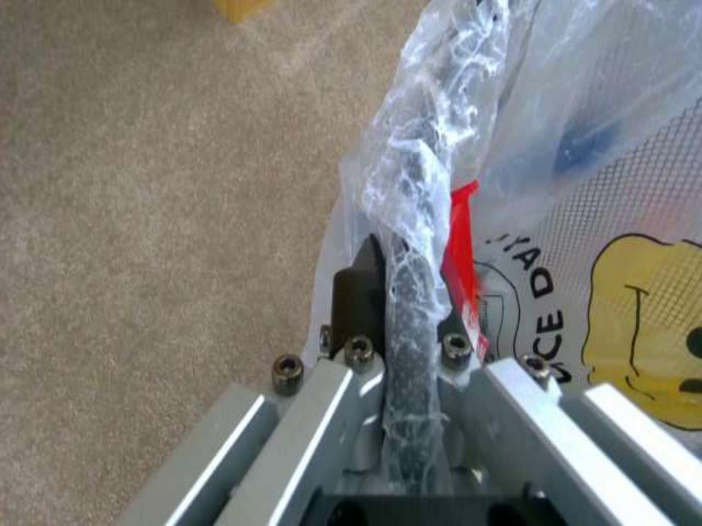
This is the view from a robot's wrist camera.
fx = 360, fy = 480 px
Q1. Find the depth of the spot at <131, 201>. Report lengths in cm. Roughly is fine. Return JSON.
A1. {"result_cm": 49}

Q2. Tell me which of the spot at <327, 150> and the spot at <211, 352> sits nearer to the lens. Return JSON.
A2. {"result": "spot at <211, 352>"}

Q3. Find the real distance, not the image one, between the spot at <516, 456> and the spot at <314, 429>. Report lengths in cm. Roughly is fine. Return JSON.
A3. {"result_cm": 5}

